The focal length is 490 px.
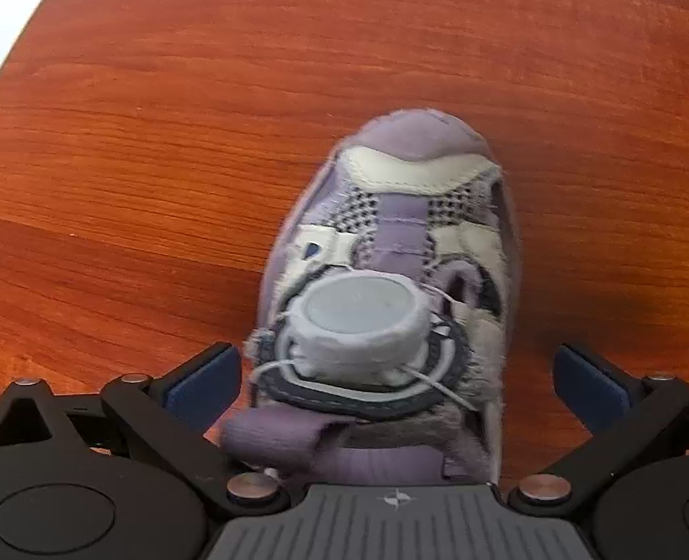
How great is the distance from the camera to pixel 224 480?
0.226 feet

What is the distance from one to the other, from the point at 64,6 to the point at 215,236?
0.230 m

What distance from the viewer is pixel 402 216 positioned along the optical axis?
0.138 m

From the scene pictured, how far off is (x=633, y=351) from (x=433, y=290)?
0.104 m

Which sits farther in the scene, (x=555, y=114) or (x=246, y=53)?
(x=246, y=53)

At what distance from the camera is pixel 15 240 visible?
0.223 metres

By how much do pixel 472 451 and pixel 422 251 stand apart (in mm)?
55

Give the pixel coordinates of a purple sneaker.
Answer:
(390, 282)

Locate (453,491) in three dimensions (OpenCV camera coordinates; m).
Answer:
(0.014, 0.029, 0.063)

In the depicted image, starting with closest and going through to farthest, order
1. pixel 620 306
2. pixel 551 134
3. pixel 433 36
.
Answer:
pixel 620 306 < pixel 551 134 < pixel 433 36

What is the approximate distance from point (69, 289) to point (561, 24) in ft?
0.912

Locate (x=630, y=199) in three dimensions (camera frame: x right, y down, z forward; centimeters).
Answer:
(12.3, -3.3, 18.8)

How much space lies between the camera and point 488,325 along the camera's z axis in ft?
0.432

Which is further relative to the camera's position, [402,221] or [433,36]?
[433,36]

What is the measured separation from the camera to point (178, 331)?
0.199 m

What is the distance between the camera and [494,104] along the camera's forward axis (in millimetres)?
207

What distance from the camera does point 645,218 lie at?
7.26 inches

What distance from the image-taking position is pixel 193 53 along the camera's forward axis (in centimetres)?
23.7
